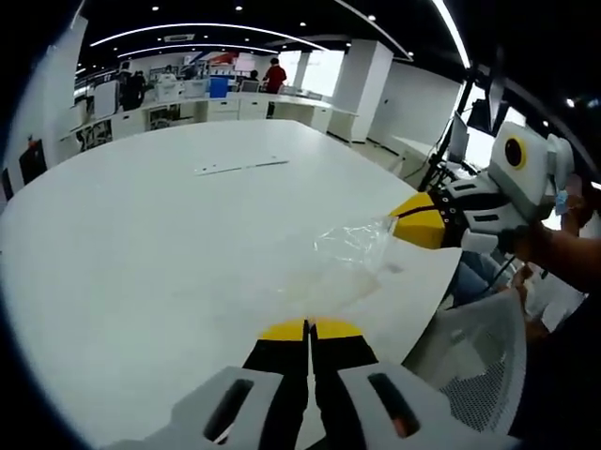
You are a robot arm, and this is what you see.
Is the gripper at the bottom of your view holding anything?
No, its yellow tips look empty.
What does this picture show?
It shows a white tabletop in an office-like room, with one yellow-tipped gripper in the foreground and another on the right at a piece of clear plastic.
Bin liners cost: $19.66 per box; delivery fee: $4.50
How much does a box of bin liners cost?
$19.66 per box
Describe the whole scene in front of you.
A large white table fills most of a wide, fisheye view of a bright office-like room with a dark ceiling and strip lights. A gripper with yellow tips is at the bottom, and a second yellow-tipped gripper on the right is at a piece of clear plastic on the table. A grey mesh bin stands beside the table, and a person in red is in the background.
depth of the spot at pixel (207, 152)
About 1.8 ft from the camera.
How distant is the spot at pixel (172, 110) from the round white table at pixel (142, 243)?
I get 14.0 ft.
